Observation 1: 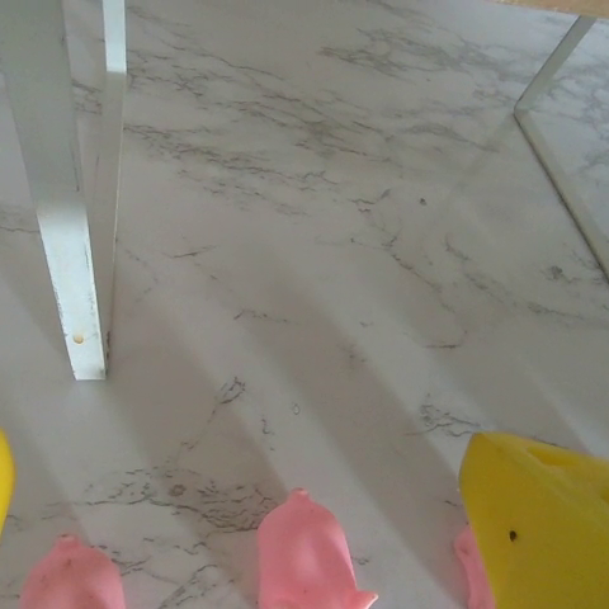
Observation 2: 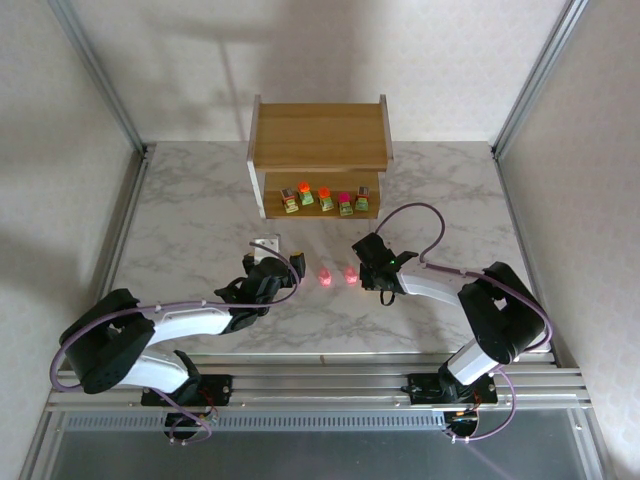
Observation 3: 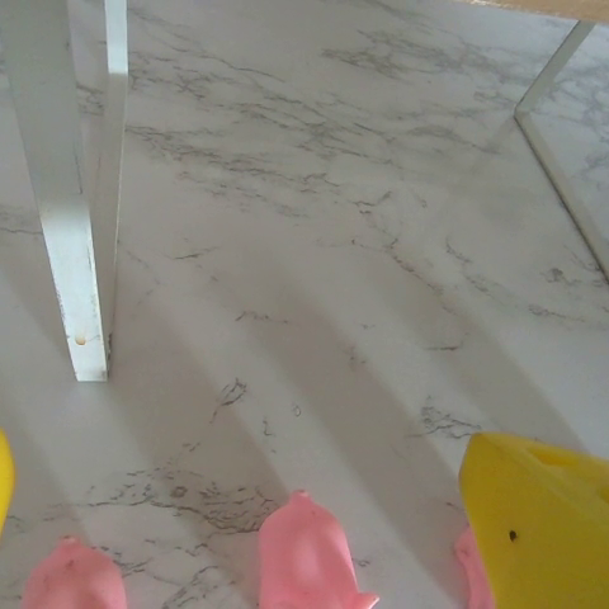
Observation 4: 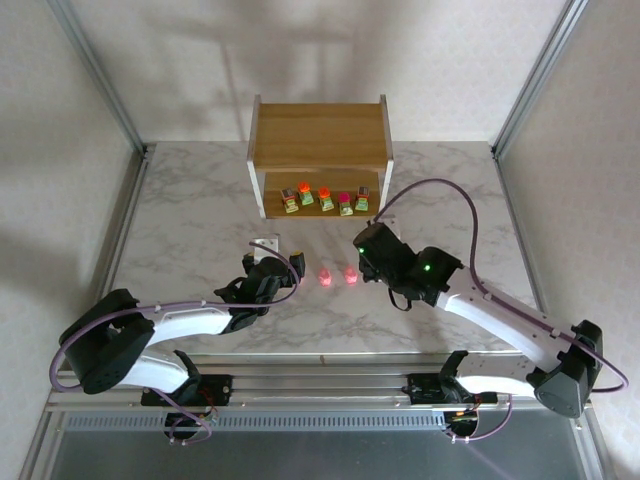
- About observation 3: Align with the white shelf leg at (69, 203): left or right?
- Left
